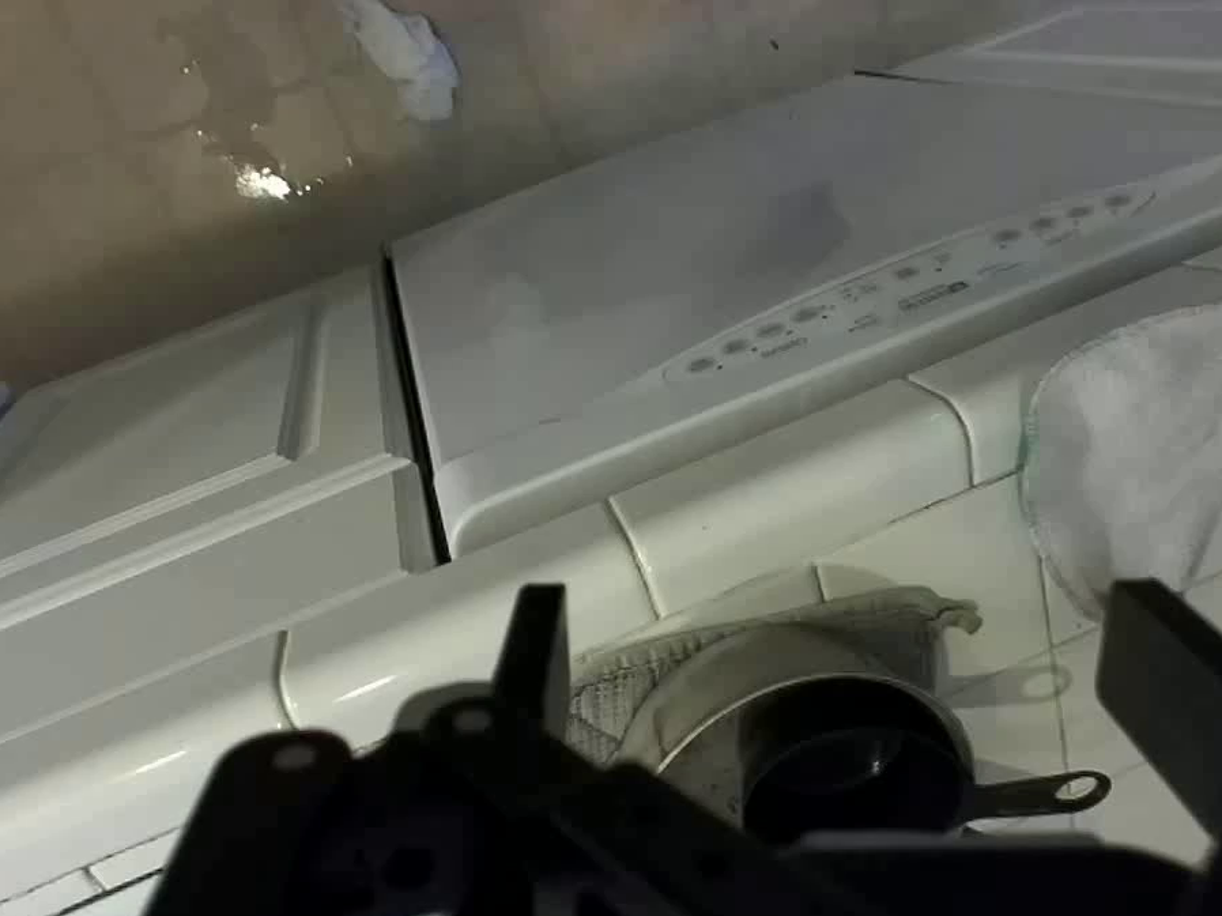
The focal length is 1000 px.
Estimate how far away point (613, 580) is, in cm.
42.6
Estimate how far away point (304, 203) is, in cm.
120.8
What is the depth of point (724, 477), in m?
0.453
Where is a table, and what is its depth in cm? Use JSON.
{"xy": [791, 497], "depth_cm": 43.3}
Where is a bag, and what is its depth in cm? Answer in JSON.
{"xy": [614, 709], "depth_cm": 44.9}
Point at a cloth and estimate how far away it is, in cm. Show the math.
Pixel: (1150, 414)
Edge pixels: (1057, 587), (1211, 303)
Apparent size = √((1211 − 1057)² + (587 − 303)²) = 323 px
Physical size ≈ 14.2 cm
Depth = focal length × physical size ÷ apparent size = 1000 × 14.2 ÷ 323 = 44.0 cm
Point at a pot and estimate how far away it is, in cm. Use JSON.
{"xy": [716, 679], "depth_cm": 43.0}
